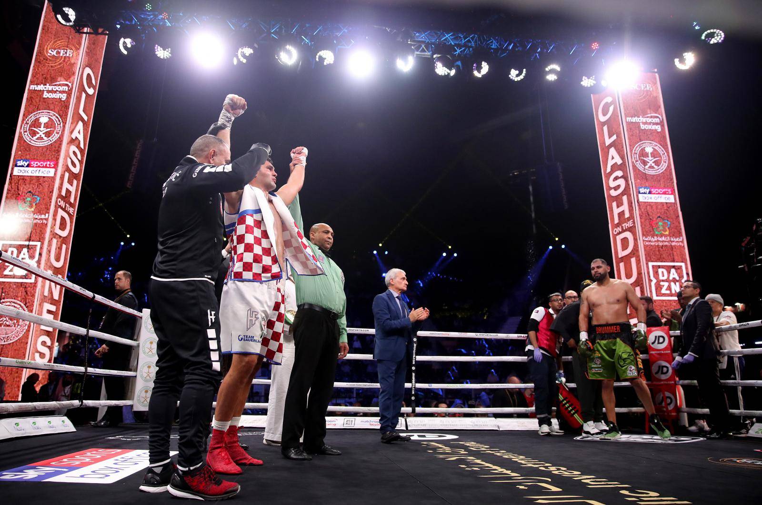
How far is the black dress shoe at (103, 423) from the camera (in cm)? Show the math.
Edge pixels: (92, 423), (118, 423)
True size across the view ≈ 22.5 cm
Size in the image = 118 - 92 = 26 px
Focal length ≈ 450 px
Depth = focal length * true size / size in the image = 450 * 22.5 / 26 = 389.4 cm
